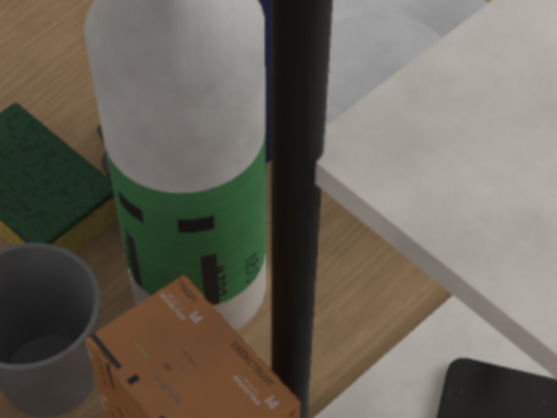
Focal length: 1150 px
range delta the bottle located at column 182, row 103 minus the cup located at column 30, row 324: -7 in.
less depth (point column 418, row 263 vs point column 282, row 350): Point column 418, row 263.
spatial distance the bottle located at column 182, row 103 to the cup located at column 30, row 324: 9 in.
